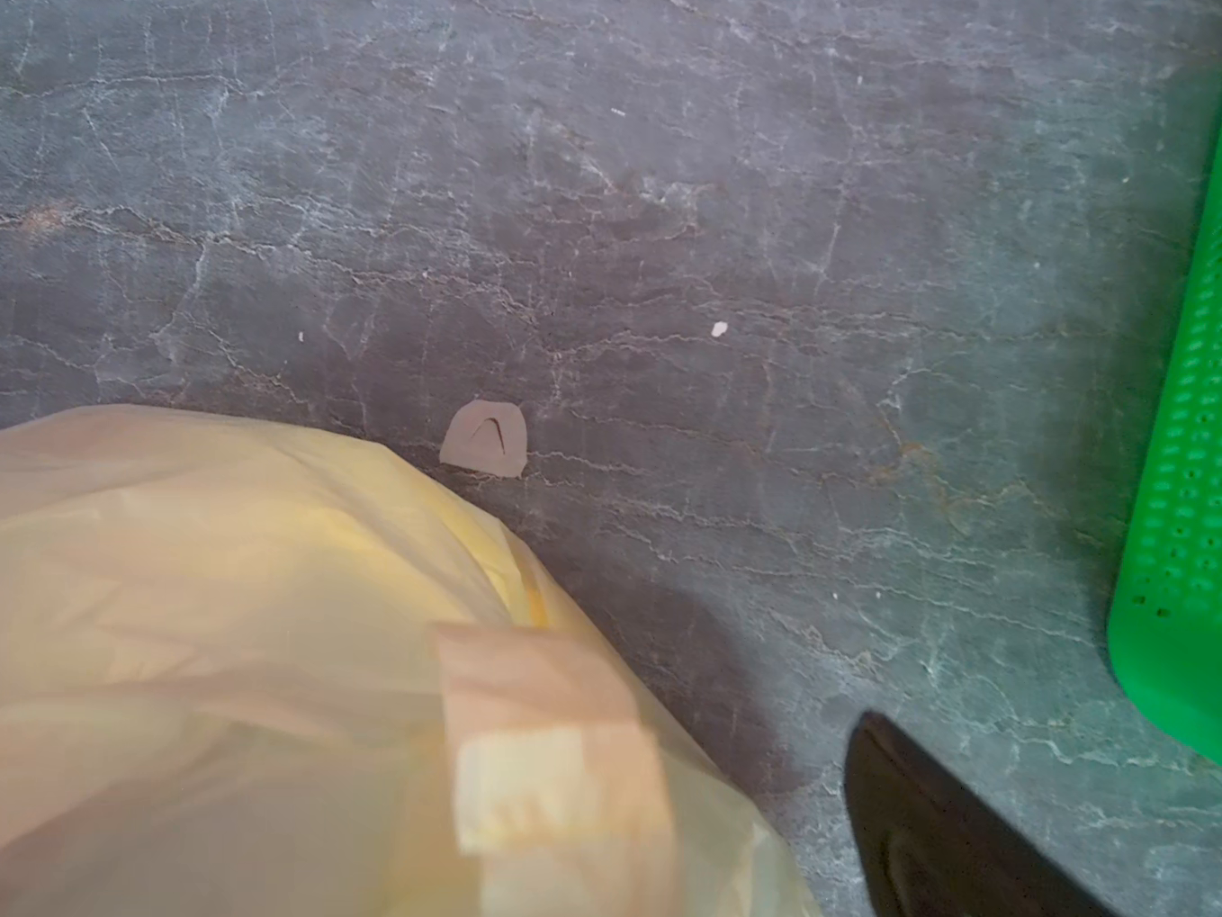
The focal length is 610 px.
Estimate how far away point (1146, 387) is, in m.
0.267
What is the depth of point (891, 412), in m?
0.256
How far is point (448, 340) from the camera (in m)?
0.244
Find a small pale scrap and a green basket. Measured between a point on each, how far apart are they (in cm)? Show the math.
Small pale scrap: pixel (485, 444), depth ≈ 24.0 cm
Green basket: pixel (1217, 635), depth ≈ 20.1 cm
Difference across the image ≈ 25.5 cm
Depth difference = 24.0 - 20.1 = 3.9 cm
Total distance = sqrt(difference across the image^2 + depth difference^2) = sqrt(25.5^2 + 3.9^2) = 25.8 cm
